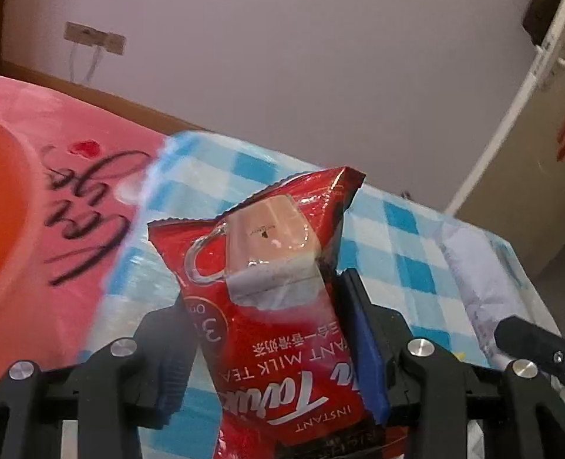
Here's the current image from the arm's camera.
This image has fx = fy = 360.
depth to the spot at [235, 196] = 17 in
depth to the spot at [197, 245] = 4 in
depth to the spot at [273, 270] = 4 in
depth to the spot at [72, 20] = 49 in
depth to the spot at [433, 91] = 53 in
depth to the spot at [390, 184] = 65 in
